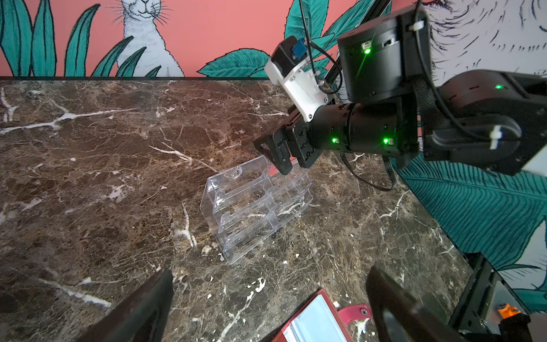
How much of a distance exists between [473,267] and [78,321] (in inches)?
32.94

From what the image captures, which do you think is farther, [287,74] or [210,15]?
[210,15]

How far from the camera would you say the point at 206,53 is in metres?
0.494

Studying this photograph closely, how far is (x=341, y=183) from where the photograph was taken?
20.38 inches

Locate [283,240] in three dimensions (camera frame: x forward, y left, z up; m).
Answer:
(0.375, -0.018, -0.120)

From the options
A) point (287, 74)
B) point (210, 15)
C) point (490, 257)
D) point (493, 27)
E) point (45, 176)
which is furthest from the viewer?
point (490, 257)

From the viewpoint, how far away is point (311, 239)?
1.308 ft

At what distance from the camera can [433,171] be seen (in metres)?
0.640

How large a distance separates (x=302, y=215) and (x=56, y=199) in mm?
392

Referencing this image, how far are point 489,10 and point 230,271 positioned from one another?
78.4 centimetres

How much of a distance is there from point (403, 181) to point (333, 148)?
20.37 inches

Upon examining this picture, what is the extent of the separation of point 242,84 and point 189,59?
14.4 cm

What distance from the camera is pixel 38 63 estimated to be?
13.48 inches

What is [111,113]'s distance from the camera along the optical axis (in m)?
0.357

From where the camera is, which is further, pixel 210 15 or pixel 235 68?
pixel 235 68

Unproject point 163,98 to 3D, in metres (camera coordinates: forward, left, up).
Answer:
(0.422, 0.240, 0.149)

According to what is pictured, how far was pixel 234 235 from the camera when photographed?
1.101 feet

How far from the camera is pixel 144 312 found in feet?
0.246

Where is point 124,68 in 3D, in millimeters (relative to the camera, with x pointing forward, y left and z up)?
(424, 330, 212)

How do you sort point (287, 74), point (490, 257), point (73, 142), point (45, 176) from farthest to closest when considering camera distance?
point (490, 257), point (73, 142), point (45, 176), point (287, 74)

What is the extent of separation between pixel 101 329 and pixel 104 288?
10.13 inches

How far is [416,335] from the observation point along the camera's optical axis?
0.068 meters

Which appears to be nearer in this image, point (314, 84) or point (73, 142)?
point (314, 84)
